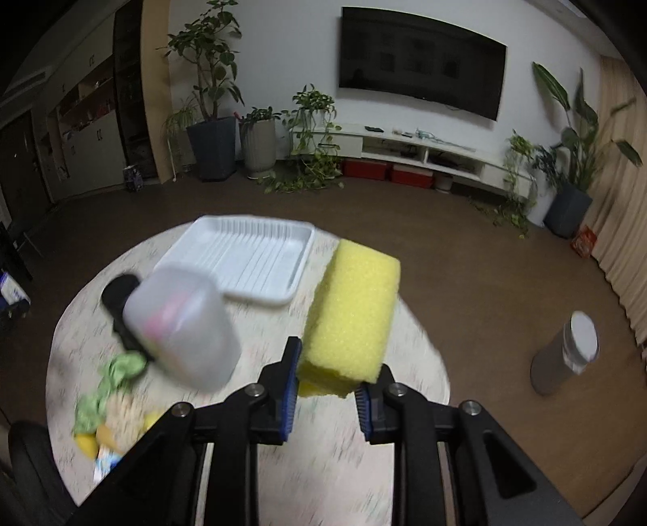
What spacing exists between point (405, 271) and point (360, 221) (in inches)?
17.57

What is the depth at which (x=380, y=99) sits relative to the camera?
1.537 metres

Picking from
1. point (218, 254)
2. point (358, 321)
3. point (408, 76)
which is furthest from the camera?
point (408, 76)

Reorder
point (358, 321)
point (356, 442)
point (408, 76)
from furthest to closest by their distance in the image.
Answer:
point (408, 76), point (356, 442), point (358, 321)

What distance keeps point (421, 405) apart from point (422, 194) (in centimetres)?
194.4

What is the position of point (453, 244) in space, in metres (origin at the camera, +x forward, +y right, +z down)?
(1.298, 0.752, -0.215)

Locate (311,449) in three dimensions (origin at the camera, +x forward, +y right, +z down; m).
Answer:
(0.229, -0.014, 0.185)

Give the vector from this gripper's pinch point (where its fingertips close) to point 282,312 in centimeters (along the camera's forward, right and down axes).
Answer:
(23.6, -6.3, 1.1)

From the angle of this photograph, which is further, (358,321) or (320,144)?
(320,144)

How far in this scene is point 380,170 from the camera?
1794 millimetres

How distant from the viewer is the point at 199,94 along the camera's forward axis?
55.29 inches

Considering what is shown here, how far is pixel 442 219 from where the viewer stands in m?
1.491

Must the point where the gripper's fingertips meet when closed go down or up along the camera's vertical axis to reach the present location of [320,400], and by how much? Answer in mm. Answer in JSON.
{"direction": "down", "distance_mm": 105}

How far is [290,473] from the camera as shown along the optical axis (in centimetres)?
20.7

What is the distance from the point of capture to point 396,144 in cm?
173.2

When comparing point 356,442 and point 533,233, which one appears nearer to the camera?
point 356,442

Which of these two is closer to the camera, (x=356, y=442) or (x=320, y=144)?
(x=356, y=442)

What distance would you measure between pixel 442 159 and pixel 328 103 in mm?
997

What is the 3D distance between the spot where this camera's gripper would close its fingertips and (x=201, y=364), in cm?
16.9

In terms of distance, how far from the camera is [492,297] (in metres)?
1.021

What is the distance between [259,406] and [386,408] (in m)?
0.041

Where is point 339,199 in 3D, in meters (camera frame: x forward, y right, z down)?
(1.599, 0.101, -0.547)

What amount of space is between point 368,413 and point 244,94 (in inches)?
89.58

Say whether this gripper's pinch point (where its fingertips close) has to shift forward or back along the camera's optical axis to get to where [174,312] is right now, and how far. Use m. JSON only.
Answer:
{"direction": "forward", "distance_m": 0.076}

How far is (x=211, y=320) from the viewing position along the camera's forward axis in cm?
22.5

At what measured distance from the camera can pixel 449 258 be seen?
3.966ft

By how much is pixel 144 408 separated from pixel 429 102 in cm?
228.0
